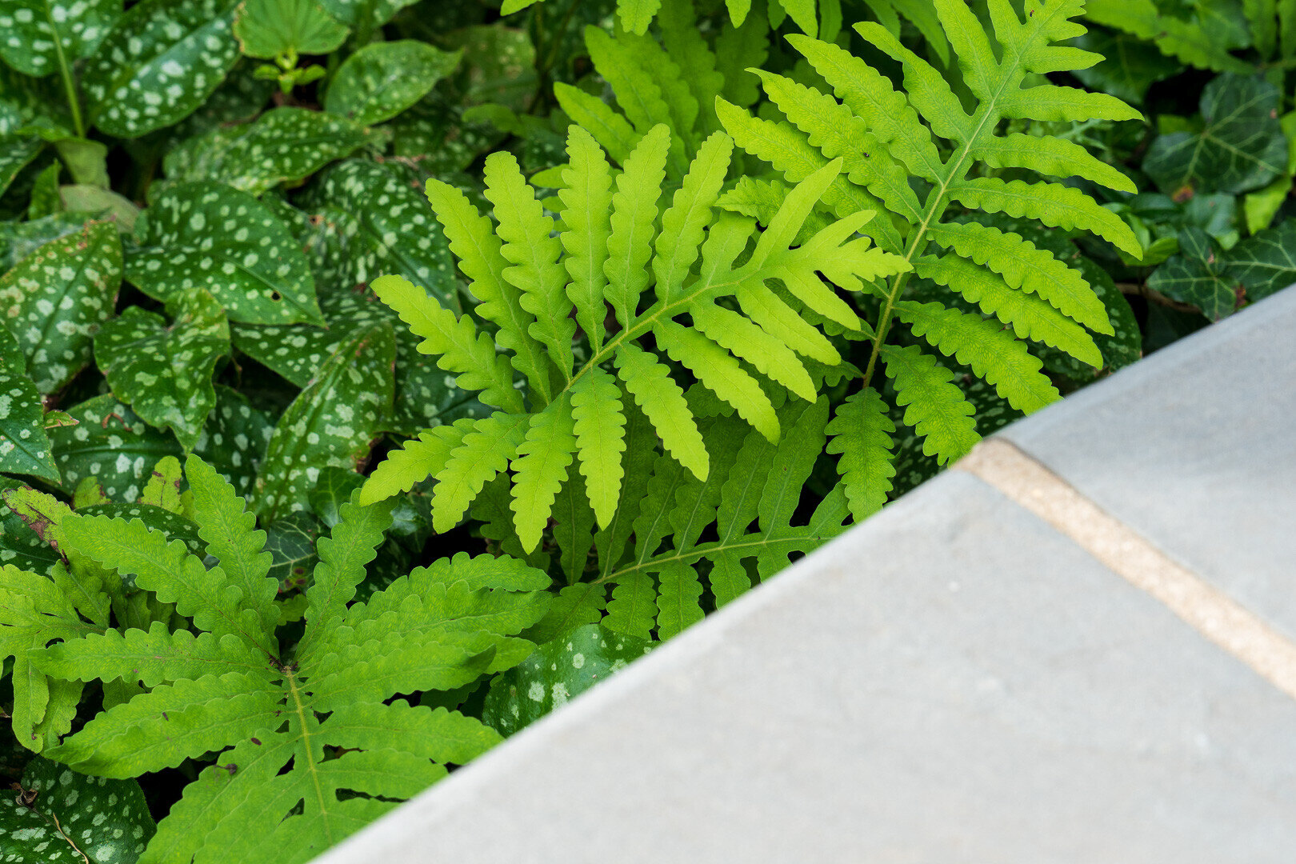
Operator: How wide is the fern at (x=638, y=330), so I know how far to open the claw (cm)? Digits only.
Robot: 15.3
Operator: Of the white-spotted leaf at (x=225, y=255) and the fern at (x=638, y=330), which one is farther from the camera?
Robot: white-spotted leaf
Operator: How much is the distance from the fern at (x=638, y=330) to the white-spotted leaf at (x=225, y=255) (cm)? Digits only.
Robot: 25.6
